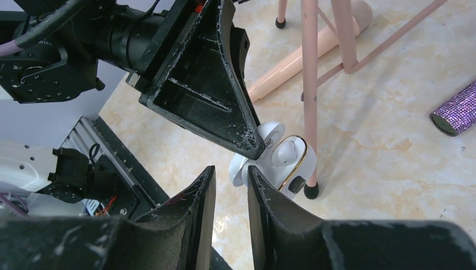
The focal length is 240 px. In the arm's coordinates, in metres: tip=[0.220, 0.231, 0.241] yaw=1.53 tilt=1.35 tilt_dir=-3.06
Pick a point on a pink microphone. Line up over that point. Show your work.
Pink microphone: at (288, 67)
Spot straight below the gripper: (239, 174)
Offset right in the picture ≈ 0.000 m
Offset up in the picture ≈ 0.230 m
Picture right, in the arm's axes = (cos(yaw), sin(yaw)) = (cos(1.53), sin(1.53)) = (0.041, 0.999)
Picture up, in the arm's axes = (-sin(yaw), cos(yaw)) = (-0.999, 0.041)
Move = offset right × picture right + offset up × picture up = 0.000 × (0.041, 0.999) + 0.230 × (-0.999, 0.041) = (-0.230, 0.009) m
Target = tip + move = (0.220, 0.231) + (-0.230, 0.009) = (-0.010, 0.240) m
Length of the move = √((-0.230)² + 0.009²) = 0.230 m
Already lined up (within 0.02 m)? 0.230 ≥ 0.02, so no
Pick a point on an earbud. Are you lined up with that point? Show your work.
Earbud: at (284, 156)
Spot straight below the gripper: (239, 174)
Offset right in the picture ≈ 0.028 m
Offset up in the picture ≈ 0.011 m
Picture right, in the arm's axes = (cos(yaw), sin(yaw)) = (cos(1.53), sin(1.53)) = (0.041, 0.999)
Picture up, in the arm's axes = (-sin(yaw), cos(yaw)) = (-0.999, 0.041)
Move = offset right × picture right + offset up × picture up = 0.028 × (0.041, 0.999) + 0.011 × (-0.999, 0.041) = (-0.010, 0.028) m
Target = tip + move = (0.220, 0.231) + (-0.010, 0.028) = (0.210, 0.259) m
Length of the move = √((-0.010)² + 0.028²) = 0.030 m
Lined up (within 0.02 m)? 0.030 ≥ 0.02, so no
